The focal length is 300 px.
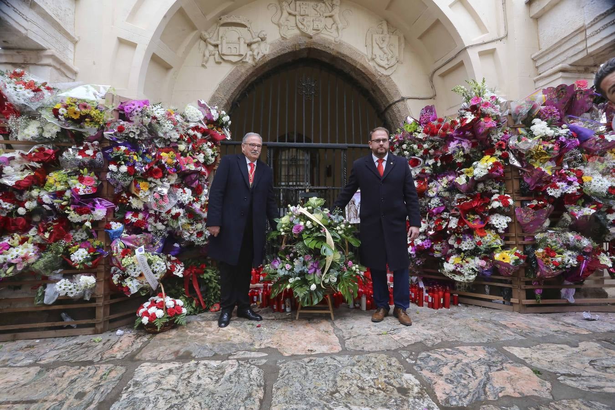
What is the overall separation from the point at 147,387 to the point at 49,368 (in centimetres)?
92

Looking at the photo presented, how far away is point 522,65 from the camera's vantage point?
479cm

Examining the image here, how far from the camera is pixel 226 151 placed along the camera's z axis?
4.92m

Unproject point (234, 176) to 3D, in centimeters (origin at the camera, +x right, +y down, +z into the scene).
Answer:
(-74, -29, 303)

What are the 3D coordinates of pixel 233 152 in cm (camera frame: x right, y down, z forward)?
(-139, -98, 555)

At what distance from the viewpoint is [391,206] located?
2.99 m

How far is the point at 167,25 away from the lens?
4660 millimetres

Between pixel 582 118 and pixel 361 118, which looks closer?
pixel 582 118

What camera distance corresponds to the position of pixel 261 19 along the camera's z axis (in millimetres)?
5418

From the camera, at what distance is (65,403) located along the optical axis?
5.69ft

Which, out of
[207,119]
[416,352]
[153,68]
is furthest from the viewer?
[153,68]

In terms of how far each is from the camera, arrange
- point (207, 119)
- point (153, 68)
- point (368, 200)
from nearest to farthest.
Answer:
point (368, 200)
point (207, 119)
point (153, 68)

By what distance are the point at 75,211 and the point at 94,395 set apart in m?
1.65

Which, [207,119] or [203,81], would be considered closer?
[207,119]

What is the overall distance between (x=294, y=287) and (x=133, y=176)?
6.38 feet

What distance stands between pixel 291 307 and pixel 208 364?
141cm

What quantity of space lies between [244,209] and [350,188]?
1.18 metres

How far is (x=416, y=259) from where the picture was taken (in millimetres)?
3994

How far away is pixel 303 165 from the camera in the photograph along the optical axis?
5262mm

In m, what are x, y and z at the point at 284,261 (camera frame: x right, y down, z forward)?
(-0.24, 0.59, 3.12)

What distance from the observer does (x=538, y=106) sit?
338cm

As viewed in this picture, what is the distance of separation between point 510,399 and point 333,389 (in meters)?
1.05

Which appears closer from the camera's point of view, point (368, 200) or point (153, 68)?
point (368, 200)
